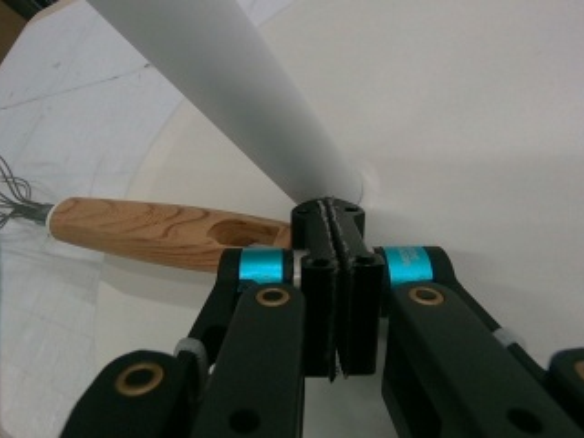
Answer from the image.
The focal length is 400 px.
Question: In this picture, how far from the camera is point x=581, y=148?
Options: 9.2 centimetres | 4.5 centimetres | 1.1 centimetres | 2.2 centimetres
Answer: 9.2 centimetres

Question: In this picture, how far from the camera is point x=353, y=271?
Options: 35.4 centimetres | 20.8 centimetres | 7.2 centimetres | 12.2 centimetres
Answer: 7.2 centimetres

Question: In this picture, how far from the camera is point x=473, y=22?
Options: 6.4 centimetres | 12.2 centimetres | 23.2 centimetres | 44.1 centimetres
Answer: 12.2 centimetres

Question: In this picture, how far from the camera is point x=179, y=241?
Options: 6.0 centimetres | 10.8 centimetres
Answer: 10.8 centimetres

